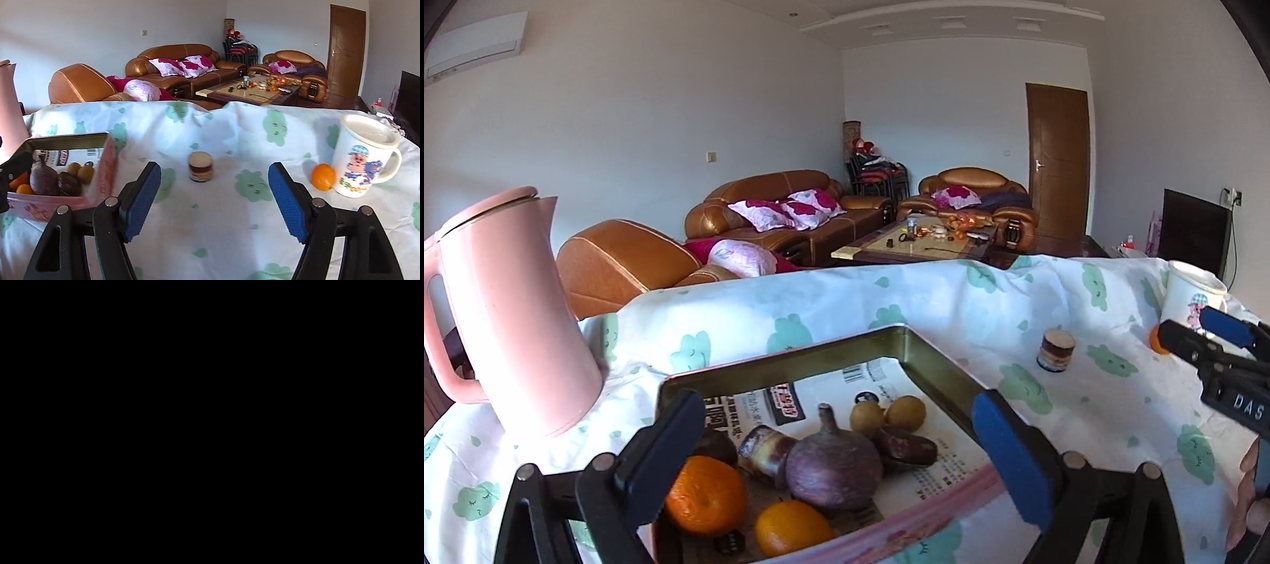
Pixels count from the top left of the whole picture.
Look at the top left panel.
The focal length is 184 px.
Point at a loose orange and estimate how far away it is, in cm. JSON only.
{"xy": [323, 176], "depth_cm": 20.6}
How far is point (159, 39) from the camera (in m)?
2.858
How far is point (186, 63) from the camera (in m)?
2.710
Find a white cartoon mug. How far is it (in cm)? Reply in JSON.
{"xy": [361, 158], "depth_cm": 16.7}
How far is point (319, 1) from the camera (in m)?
3.027
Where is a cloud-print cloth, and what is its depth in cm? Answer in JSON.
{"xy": [242, 212], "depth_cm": 19.0}
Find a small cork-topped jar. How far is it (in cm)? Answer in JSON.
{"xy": [201, 167], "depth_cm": 22.9}
